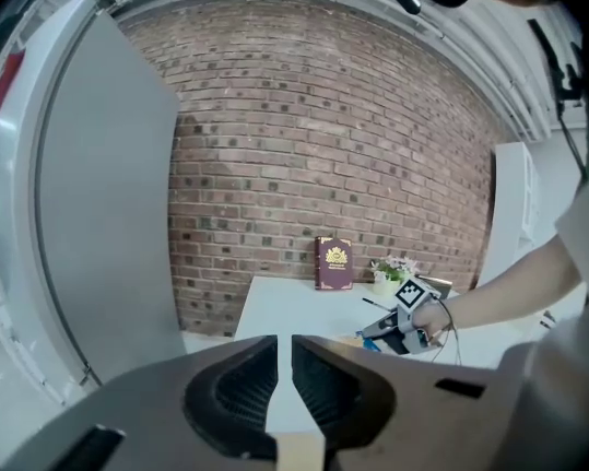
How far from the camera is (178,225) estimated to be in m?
0.639

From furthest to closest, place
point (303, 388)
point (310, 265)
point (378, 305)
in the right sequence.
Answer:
point (310, 265), point (378, 305), point (303, 388)

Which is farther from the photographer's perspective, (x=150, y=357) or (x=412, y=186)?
(x=412, y=186)

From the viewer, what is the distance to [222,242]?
2.235ft

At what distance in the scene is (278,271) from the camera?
2.422 feet

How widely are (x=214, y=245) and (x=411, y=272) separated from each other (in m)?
0.855

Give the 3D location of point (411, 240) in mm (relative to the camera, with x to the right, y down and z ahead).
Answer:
(646, 20, 819)

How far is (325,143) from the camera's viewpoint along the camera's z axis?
678mm

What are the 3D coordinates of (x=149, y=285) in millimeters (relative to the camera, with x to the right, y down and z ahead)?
(-517, 171, 444)

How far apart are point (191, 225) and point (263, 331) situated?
55.0 centimetres

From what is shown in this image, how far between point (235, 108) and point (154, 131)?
13.81 inches

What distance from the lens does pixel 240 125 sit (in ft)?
2.019

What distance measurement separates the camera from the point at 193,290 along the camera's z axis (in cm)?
69.3

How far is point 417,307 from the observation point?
0.279 metres

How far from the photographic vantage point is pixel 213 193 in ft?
2.117

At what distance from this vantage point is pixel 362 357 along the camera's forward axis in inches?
2.45

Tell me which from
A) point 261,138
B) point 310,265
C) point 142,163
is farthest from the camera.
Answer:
point 310,265

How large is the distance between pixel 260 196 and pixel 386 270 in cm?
62.7

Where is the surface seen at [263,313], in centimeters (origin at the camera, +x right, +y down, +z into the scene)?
(-9.1, 23.5, 45.9)

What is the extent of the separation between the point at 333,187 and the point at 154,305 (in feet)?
2.895

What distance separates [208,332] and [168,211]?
667mm

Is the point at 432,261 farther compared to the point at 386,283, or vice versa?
the point at 432,261
